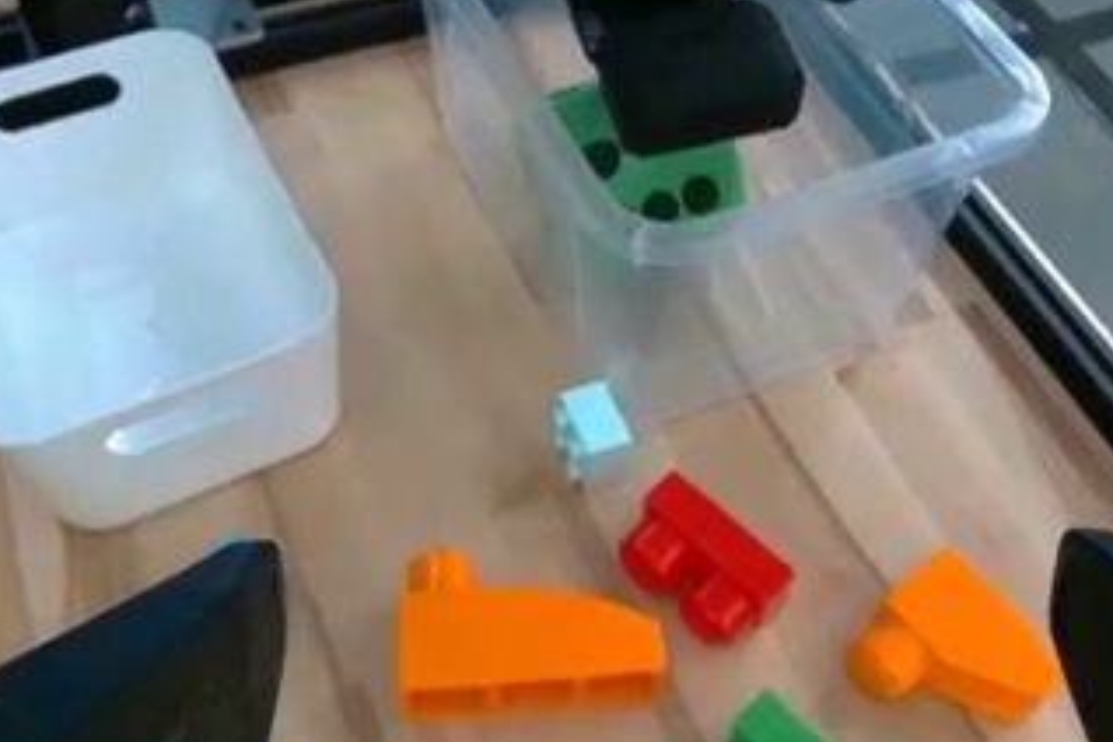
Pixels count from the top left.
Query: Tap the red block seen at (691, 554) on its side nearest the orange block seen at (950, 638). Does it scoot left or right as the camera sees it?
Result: Left
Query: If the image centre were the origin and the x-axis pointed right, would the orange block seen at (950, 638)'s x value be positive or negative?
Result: Positive
